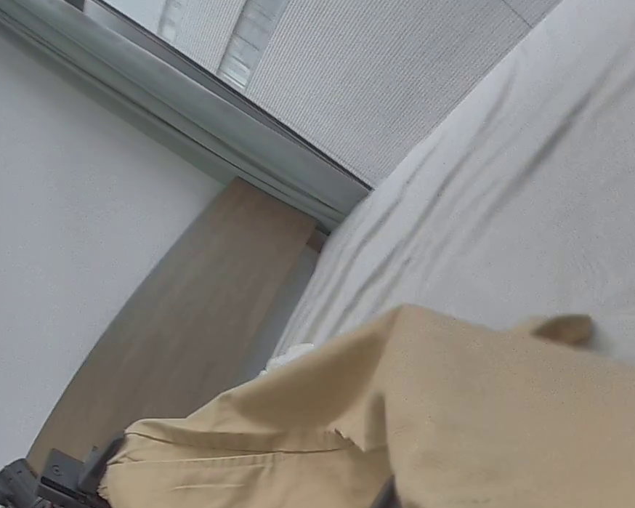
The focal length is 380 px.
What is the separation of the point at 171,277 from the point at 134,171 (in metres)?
0.496

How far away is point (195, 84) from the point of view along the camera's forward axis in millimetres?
1394

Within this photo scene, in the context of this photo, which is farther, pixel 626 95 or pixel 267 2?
pixel 267 2

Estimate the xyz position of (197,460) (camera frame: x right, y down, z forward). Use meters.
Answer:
(-0.091, 0.142, 0.250)

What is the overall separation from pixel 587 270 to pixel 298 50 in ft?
4.445

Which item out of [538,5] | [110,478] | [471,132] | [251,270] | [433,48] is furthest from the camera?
[251,270]

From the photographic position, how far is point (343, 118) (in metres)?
1.388

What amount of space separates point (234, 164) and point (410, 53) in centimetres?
78.3

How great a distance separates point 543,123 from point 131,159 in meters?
1.492

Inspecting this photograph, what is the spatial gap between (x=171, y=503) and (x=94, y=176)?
1.433 m

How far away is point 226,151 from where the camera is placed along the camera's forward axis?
4.888ft

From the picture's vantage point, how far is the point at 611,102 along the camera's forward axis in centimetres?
29.6

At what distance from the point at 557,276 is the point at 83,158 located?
162.6 centimetres

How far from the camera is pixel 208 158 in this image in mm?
1548

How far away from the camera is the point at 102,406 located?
97.0 centimetres

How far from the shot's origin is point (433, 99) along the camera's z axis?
1190 millimetres

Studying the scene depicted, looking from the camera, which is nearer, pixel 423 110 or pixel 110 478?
pixel 110 478

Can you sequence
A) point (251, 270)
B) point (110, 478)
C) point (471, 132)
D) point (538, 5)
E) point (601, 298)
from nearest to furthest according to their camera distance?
1. point (601, 298)
2. point (110, 478)
3. point (471, 132)
4. point (538, 5)
5. point (251, 270)

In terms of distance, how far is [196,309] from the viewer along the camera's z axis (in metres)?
1.227

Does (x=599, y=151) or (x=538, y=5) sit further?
(x=538, y=5)

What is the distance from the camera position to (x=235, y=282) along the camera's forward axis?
133.1cm

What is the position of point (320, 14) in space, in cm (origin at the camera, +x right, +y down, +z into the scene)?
(-2.6, -81.6, 119.6)

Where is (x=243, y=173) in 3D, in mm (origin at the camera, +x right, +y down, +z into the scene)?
(-305, -321, 1546)
